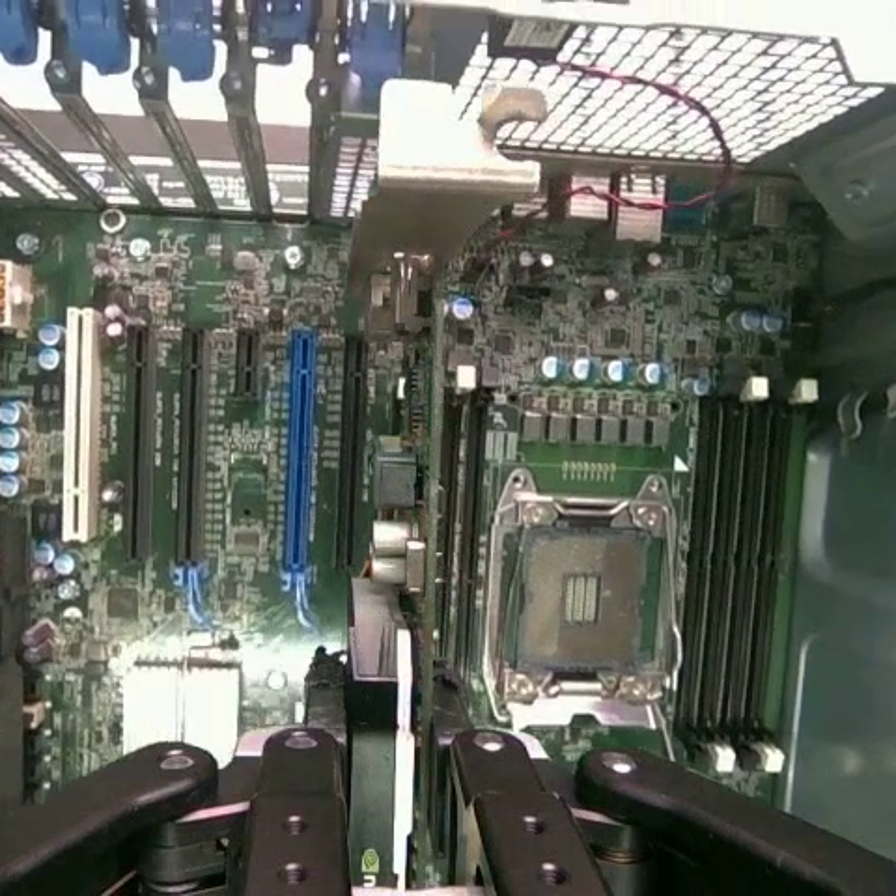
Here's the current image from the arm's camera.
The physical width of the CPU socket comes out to 7.8cm.
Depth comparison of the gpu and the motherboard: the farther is the motherboard.
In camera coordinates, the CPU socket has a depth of 29.6cm.
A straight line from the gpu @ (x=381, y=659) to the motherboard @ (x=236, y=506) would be 16.0cm long.
